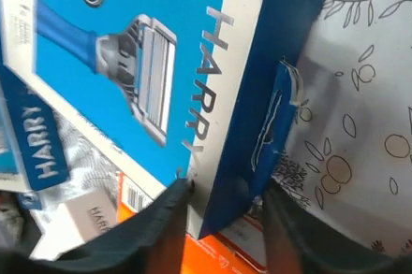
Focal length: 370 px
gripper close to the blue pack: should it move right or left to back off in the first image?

right

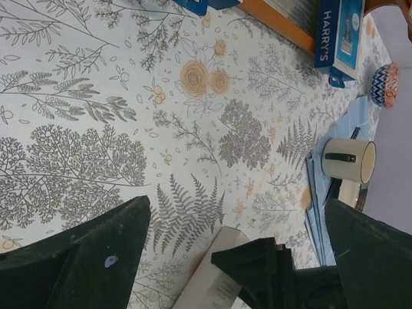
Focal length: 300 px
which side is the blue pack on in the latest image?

right

